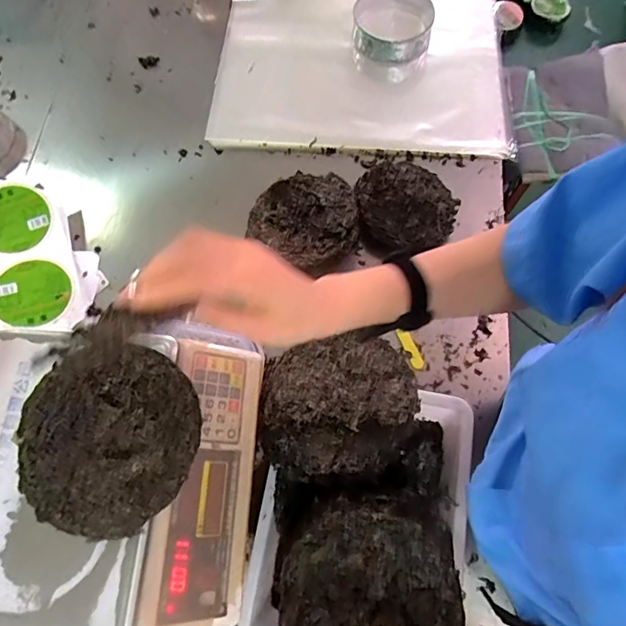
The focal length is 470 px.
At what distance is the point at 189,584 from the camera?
528 millimetres

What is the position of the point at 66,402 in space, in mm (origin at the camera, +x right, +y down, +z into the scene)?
(-271, 98, 529)

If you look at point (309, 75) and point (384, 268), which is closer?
point (384, 268)

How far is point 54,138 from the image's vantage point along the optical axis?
3.413ft

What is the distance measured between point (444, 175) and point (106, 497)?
795 mm

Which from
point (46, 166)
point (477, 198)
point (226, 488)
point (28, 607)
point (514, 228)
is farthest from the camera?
point (46, 166)

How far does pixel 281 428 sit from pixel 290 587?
0.590 ft

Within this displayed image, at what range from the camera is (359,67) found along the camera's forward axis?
105.7cm

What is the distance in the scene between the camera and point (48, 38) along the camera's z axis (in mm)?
1144

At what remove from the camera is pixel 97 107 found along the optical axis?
41.65 inches

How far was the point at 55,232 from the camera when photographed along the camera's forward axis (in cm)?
91.4

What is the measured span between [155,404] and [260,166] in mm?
620

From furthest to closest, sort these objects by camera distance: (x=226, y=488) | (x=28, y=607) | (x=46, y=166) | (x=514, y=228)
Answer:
(x=46, y=166), (x=226, y=488), (x=28, y=607), (x=514, y=228)

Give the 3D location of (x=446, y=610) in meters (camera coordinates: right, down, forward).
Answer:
(0.147, 0.326, 0.519)

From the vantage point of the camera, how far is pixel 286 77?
3.348 feet

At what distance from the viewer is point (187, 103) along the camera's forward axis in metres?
1.067

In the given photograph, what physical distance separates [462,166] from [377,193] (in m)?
0.190

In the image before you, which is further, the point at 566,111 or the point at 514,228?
the point at 566,111

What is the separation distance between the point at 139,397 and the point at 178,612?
0.232 meters

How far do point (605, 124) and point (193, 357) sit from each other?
1138 millimetres

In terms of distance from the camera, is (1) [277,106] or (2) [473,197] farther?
(1) [277,106]

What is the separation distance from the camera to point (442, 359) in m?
0.827

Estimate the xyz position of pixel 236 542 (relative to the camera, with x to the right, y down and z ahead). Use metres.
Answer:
(-0.091, 0.275, 0.571)
